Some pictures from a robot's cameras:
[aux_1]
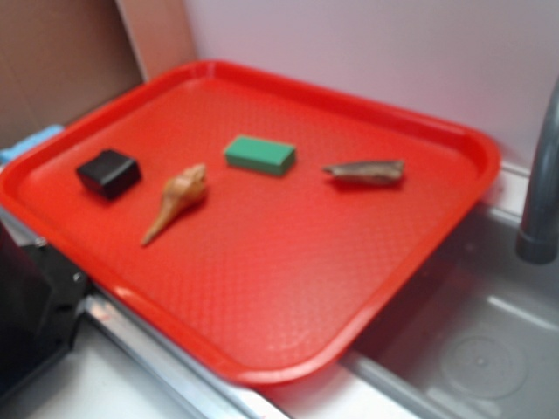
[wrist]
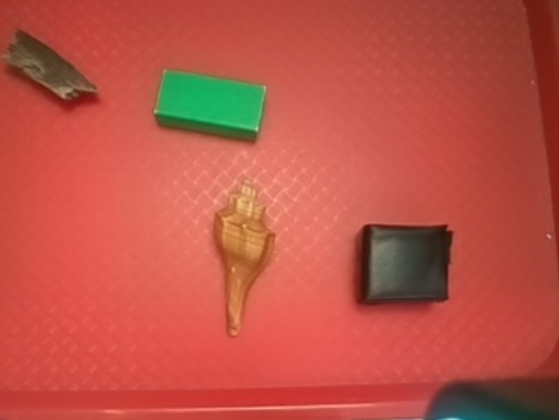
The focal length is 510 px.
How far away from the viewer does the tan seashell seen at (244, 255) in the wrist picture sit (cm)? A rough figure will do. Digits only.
27
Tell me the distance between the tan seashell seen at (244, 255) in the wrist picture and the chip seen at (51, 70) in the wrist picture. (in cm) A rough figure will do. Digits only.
16
